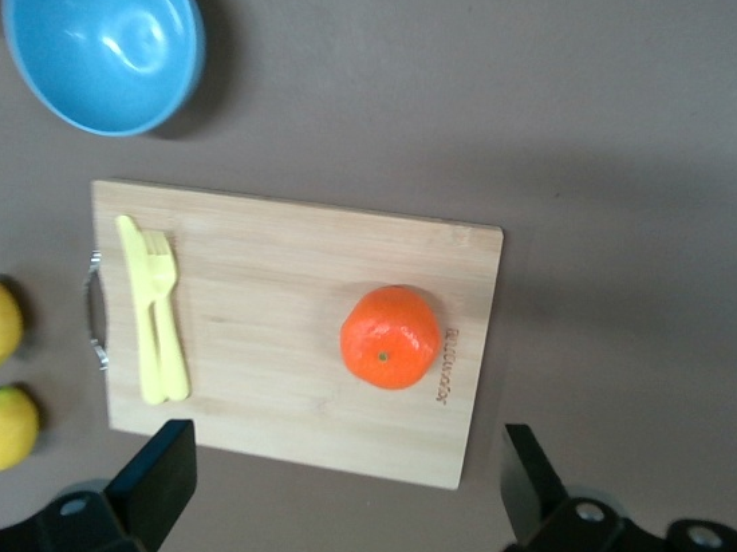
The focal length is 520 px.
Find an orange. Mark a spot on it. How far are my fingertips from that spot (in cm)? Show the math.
Where the fingertips would meet: pixel (349, 452), depth ≈ 16.4 cm
Orange: pixel (391, 331), depth ≈ 36.2 cm
Ahead = object depth − fingertip depth = 36.2 − 16.4 = 19.8 cm
Right of the fingertips ≈ 1.7 cm
Down from the fingertips ≈ -1.0 cm
Total distance = √(ahead² + right² + down²) = √(19.8² + 1.7² + (-1.0)²) = 19.9 cm
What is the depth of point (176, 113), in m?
0.404
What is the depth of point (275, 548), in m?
0.518
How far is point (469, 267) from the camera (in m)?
0.398
